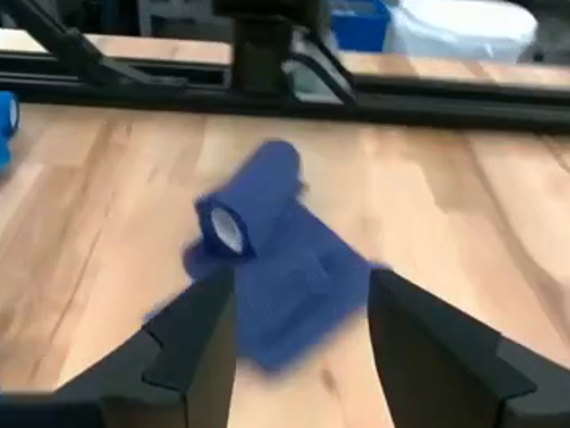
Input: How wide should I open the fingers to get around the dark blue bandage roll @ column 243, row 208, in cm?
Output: 4.1 cm
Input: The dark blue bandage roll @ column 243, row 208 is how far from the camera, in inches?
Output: 11.7 in
